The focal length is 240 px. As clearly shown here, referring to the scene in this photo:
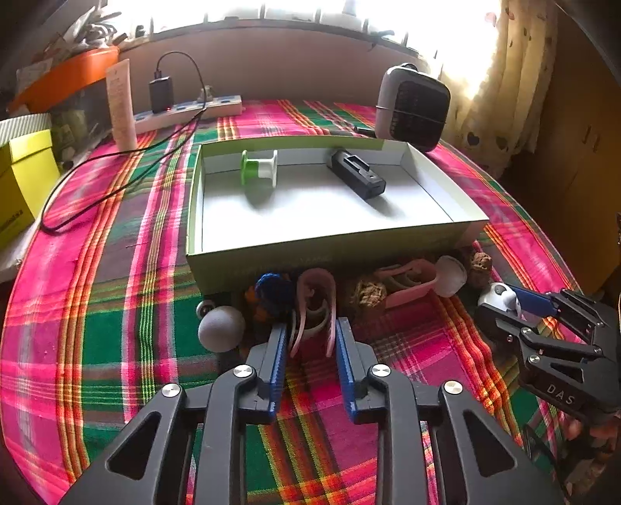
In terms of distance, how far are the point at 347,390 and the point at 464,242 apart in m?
0.18

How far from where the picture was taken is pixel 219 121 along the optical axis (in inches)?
12.84

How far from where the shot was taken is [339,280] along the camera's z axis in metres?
0.14

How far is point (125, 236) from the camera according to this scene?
0.15m

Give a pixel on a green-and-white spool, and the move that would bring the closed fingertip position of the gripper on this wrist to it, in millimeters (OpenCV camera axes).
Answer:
(259,167), offset (-43, -117, 60)

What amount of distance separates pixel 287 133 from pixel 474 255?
0.916 feet

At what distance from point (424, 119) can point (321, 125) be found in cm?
16.7

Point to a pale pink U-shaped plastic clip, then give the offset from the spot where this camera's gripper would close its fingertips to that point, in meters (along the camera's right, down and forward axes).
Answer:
(316, 276), offset (0.004, -0.028, 0.002)

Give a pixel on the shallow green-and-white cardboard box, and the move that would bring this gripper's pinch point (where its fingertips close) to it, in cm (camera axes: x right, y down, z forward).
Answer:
(333,252), offset (1.3, -4.1, 0.7)

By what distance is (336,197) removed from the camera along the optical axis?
0.688 feet

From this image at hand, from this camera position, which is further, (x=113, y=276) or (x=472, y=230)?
(x=472, y=230)

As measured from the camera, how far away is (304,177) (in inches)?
8.84

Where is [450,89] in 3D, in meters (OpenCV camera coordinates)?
(0.442, -0.553, 0.511)

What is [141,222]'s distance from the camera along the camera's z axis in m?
0.17

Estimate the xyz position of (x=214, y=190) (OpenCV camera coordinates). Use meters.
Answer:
(-0.087, -0.066, 0.198)

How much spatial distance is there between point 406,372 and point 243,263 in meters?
0.11

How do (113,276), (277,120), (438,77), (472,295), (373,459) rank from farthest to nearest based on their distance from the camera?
(438,77)
(277,120)
(472,295)
(113,276)
(373,459)

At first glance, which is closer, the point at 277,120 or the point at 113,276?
the point at 113,276

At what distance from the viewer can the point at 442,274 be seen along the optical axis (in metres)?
0.15

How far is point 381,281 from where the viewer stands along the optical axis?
0.14 metres
